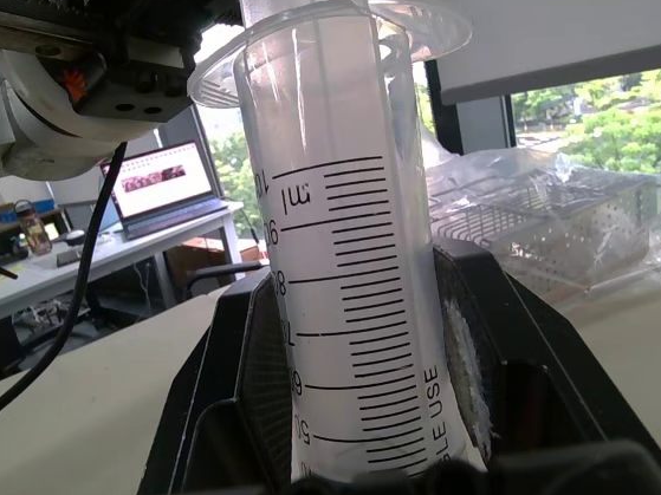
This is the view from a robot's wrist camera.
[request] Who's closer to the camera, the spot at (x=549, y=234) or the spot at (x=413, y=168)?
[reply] spot at (x=413, y=168)
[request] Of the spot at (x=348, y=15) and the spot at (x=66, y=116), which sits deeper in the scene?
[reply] spot at (x=66, y=116)
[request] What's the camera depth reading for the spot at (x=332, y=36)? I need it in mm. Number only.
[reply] 80
